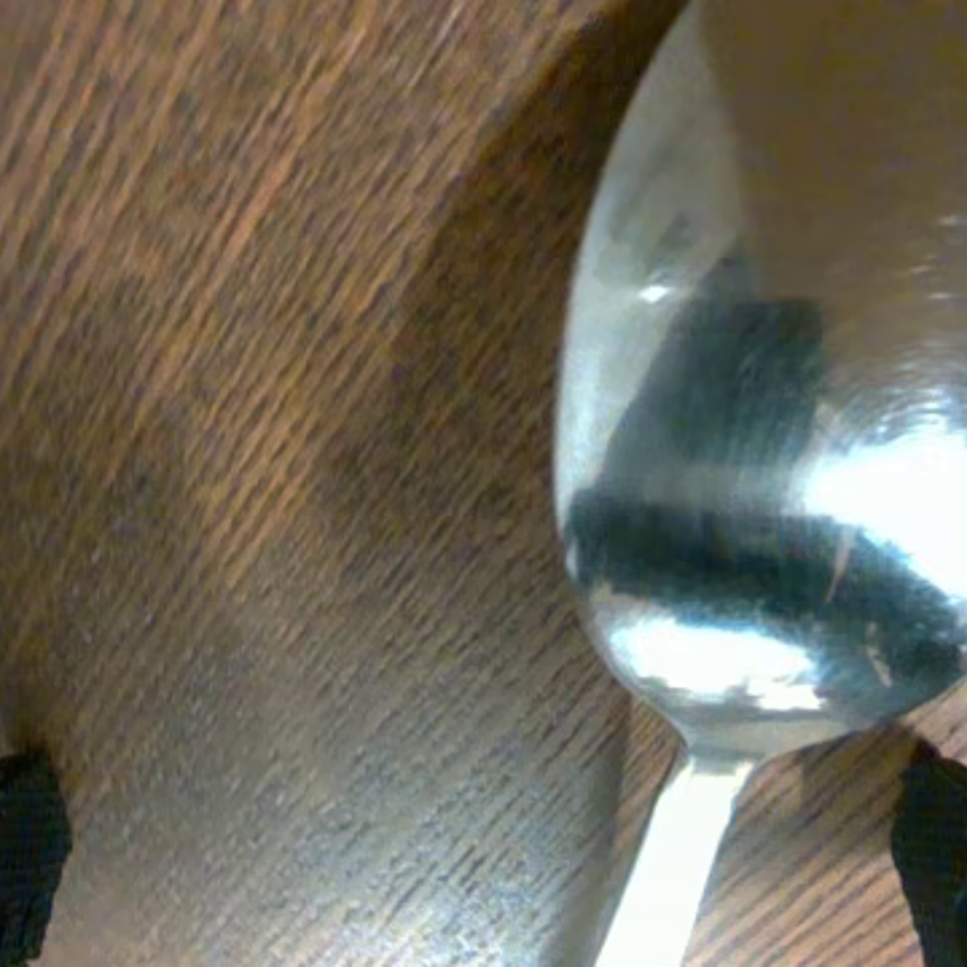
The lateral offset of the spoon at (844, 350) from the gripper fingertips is 0.028 m to the right.
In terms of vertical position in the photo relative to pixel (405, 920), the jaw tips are further up.
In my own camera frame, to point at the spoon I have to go up.
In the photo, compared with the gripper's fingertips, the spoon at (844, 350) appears higher.
